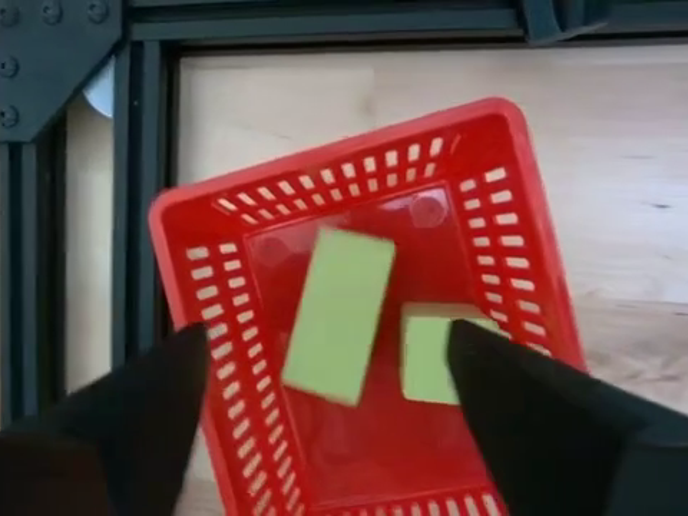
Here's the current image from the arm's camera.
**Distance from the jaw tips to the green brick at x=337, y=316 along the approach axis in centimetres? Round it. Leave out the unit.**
6

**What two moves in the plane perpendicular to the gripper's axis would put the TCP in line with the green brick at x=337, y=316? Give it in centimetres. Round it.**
1 right, 2 down

